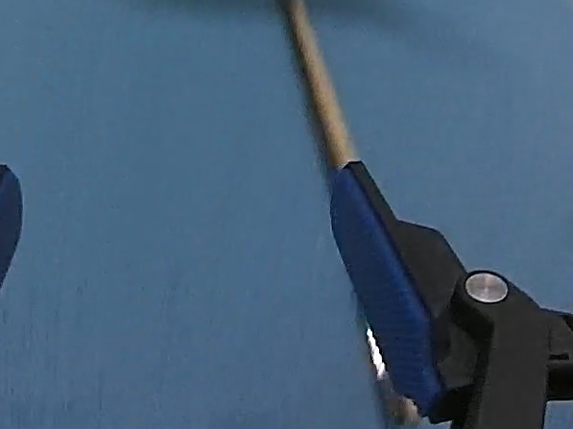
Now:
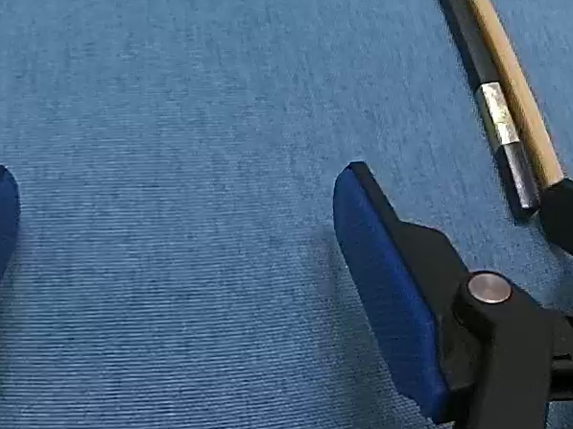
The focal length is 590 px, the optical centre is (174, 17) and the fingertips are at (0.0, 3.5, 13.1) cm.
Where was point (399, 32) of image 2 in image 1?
[305, 274]
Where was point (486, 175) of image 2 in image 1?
[365, 394]
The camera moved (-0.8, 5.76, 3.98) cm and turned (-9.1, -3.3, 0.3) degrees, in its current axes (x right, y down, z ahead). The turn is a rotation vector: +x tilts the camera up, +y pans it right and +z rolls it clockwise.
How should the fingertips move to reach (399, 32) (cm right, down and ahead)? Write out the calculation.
Match in image 1: (305, 274)
Lens distortion: too large to triangulate
Depth by eye ≈ 16.7 cm
Right of the camera ≈ 6.7 cm
Down from the camera ≈ 0.4 cm
From the fingertips = (right, down, depth) - fingertips = (6.7, 0.4, 16.7) - (0.0, 3.5, 13.1) = (6.7, -3.1, 3.6) cm
Between the fingers? no
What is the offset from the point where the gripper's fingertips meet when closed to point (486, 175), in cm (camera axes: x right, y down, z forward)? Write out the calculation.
Match in image 1: (365, 394)
Lens distortion: too large to triangulate
Depth by eye ≈ 13.5 cm
Right of the camera ≈ 8.2 cm
Down from the camera ≈ 4.1 cm
From the fingertips = (right, down, depth) - fingertips = (8.2, 4.1, 13.5) - (0.0, 3.5, 13.1) = (8.2, 0.6, 0.4) cm
Between the fingers? no
